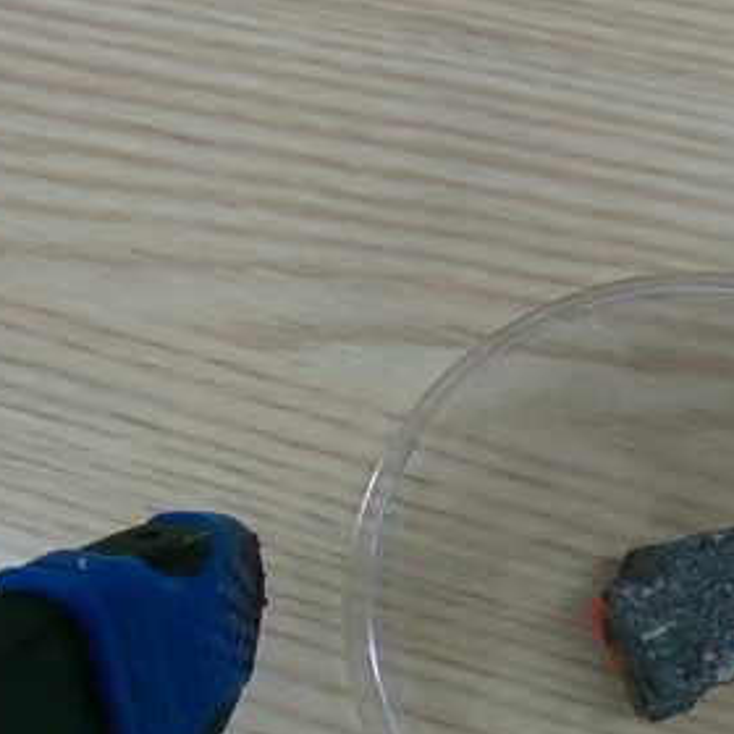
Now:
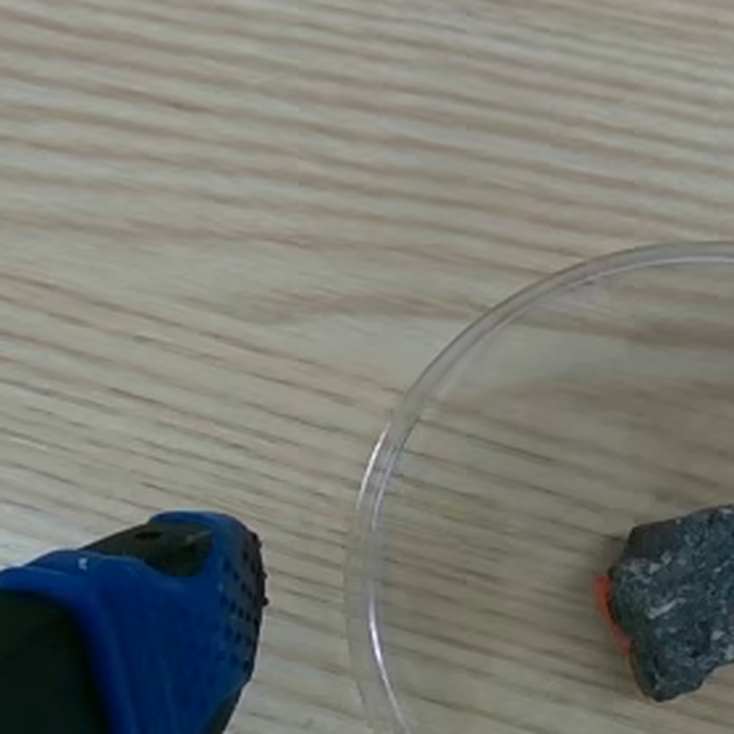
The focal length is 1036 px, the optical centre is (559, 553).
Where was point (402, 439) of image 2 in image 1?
[400, 463]
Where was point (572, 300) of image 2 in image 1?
[568, 328]
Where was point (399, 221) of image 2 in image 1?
[398, 251]
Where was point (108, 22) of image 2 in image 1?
[114, 57]
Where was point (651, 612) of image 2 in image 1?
[644, 635]
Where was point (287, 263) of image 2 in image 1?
[288, 291]
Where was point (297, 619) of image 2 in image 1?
[296, 640]
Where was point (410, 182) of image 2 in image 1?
[409, 212]
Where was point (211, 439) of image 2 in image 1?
[213, 463]
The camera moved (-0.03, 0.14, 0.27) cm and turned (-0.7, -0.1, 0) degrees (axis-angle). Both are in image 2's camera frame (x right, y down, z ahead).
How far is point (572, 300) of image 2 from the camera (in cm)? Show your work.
In image 1: (568, 328)
Lens distortion: small
Without the rotation = (568, 328) rotated by (0.7, 0.1, 0) degrees = (570, 315)
Disparity in y = 315 - 300 = 15 px
Pixels from centre = 315 - 553 = -238 px
Depth = (focal length * move down - pixels from centre * move ahead) / disparity = (1036 * 0.14 - (-238) * 0.27) / 15 = (145.04 - (-64.26)) / 15 = 209.3 / 15 = 14.0 cm
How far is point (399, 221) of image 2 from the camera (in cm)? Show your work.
In image 1: (398, 251)
Lens distortion: small
Without the rotation = (398, 251) rotated by (0.7, 0.1, 0) degrees = (399, 237)
Disparity in y = 237 - 221 = 16 px
Pixels from centre = 237 - 553 = -316 px
Depth = (focal length * move down - pixels from centre * move ahead) / disparity = (1036 * 0.14 - (-316) * 0.27) / 16 = (145.04 - (-85.32)) / 16 = 230.36 / 16 = 14.4 cm
